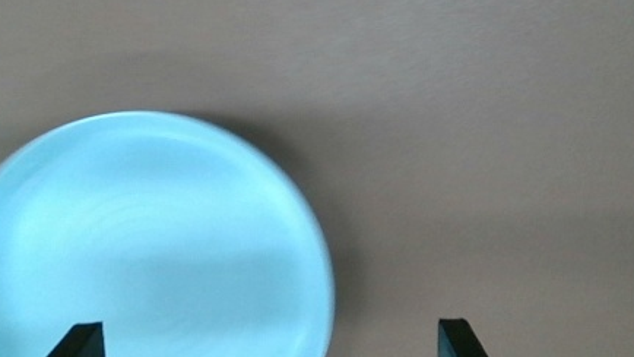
[request] How far would the fingers have to move in a straight line to touch the plate near [145, 224]?
(1) 57.2 cm (2) 14.7 cm (3) 7.4 cm (4) 29.0 cm
[reply] (2)
